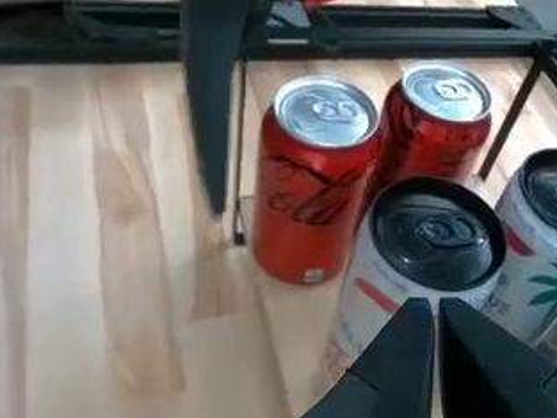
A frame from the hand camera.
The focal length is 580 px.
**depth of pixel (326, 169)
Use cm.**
28.9

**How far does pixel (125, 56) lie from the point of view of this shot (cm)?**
57.3

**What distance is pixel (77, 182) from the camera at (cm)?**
47.9

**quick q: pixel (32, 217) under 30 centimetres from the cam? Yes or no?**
no

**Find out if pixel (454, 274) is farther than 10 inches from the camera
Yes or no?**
no

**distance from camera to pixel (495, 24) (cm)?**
66.6

